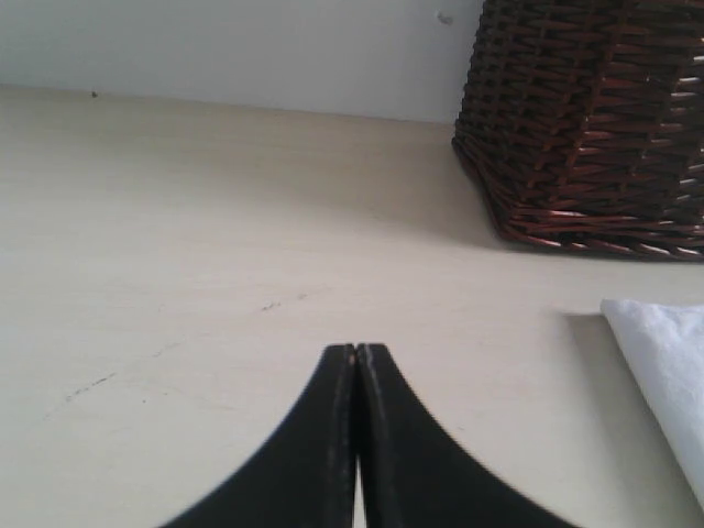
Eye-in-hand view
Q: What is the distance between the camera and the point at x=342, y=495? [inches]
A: 2.6 in
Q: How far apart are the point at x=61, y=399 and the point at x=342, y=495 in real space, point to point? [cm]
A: 28.9 cm
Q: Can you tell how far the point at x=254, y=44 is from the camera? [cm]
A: 62.7 cm
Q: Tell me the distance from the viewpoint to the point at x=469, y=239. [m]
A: 0.473 m
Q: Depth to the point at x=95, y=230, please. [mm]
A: 430 mm
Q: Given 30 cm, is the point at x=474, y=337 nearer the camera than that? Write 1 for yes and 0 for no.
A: 0
